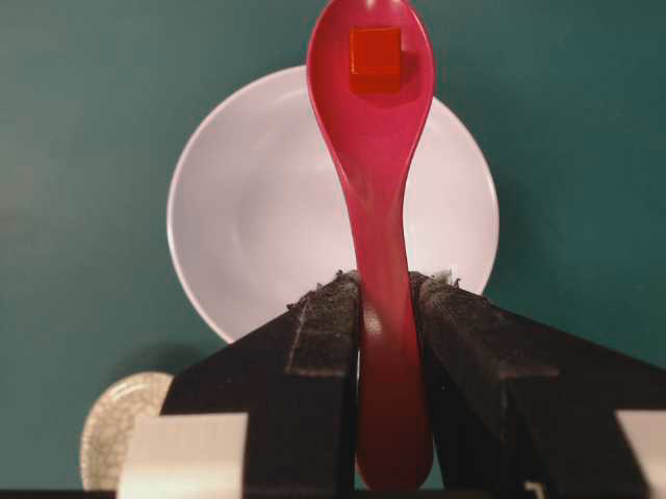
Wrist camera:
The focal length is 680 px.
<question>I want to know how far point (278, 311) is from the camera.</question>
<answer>about 33.8 centimeters</answer>
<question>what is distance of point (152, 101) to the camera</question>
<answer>about 38.7 centimeters</answer>
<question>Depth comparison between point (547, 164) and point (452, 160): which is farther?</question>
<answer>point (547, 164)</answer>
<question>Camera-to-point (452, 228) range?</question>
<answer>about 33.9 centimeters</answer>
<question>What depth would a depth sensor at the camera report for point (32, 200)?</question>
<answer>about 37.1 centimeters</answer>
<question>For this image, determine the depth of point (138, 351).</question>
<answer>about 35.4 centimeters</answer>
